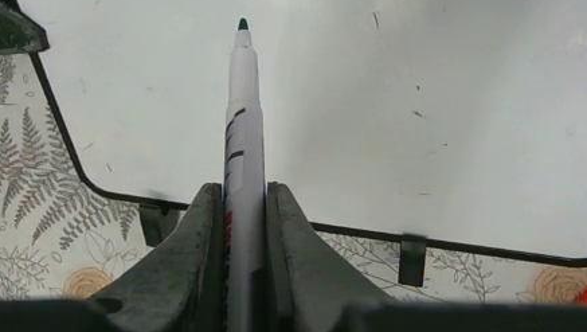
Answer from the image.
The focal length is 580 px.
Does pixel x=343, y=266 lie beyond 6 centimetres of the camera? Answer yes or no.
yes

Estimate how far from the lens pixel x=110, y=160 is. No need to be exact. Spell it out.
thirty-four centimetres

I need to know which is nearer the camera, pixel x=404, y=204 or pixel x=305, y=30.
pixel x=305, y=30

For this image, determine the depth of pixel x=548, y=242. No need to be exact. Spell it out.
thirty-one centimetres

